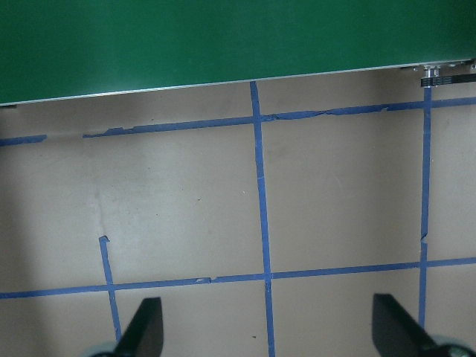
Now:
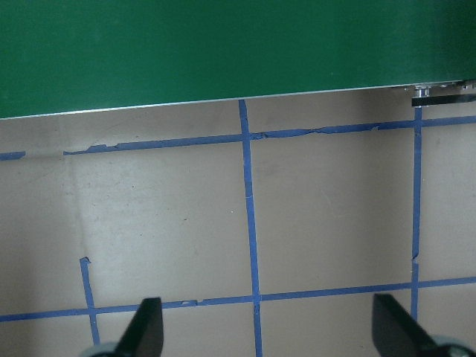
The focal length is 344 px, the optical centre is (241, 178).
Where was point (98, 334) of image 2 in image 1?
[117, 309]
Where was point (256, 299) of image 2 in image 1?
[267, 277]
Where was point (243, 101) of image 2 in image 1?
[254, 83]
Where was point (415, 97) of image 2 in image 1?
[424, 77]
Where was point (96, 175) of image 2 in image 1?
[113, 157]
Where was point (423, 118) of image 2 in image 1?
[433, 99]
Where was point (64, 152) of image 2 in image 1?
[83, 135]
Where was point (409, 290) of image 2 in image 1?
[418, 269]
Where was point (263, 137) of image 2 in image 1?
[274, 119]
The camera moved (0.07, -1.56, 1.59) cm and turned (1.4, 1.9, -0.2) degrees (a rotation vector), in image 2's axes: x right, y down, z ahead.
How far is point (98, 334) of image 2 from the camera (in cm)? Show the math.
In image 1: (117, 309)
Lens distortion: small
With the camera's turn undone = (117, 309) rotated by (-1.4, -1.9, 0.2) degrees = (102, 320)
Parallax in y = 320 − 334 = -14 px
Pixels from centre = 320 − 178 = 142 px
Depth = (focal length × move down − pixels from centre × move ahead) ÷ parallax = (344 × (-1.56) − 142 × 1.59) ÷ (-14) = (-536.64 − 225.78) ÷ (-14) = -762.42 ÷ (-14) = 54.5 cm
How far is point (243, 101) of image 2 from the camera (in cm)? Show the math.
In image 1: (254, 83)
Lens distortion: small
With the camera's turn undone = (254, 83) rotated by (-1.4, -1.9, 0.2) degrees = (243, 92)
Parallax in y = 92 − 101 = -9 px, too small to triangulate
Depth by eye ≈ 47.6 cm
